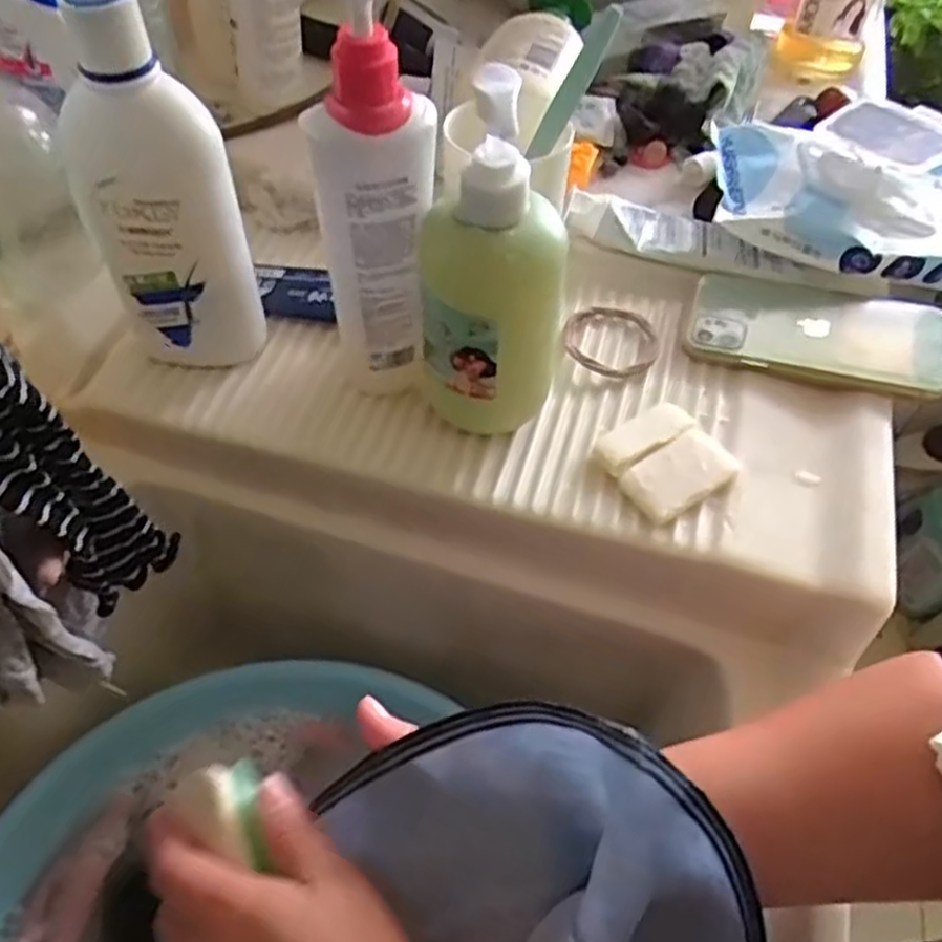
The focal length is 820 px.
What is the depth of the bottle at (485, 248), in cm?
38.4
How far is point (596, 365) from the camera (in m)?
0.492
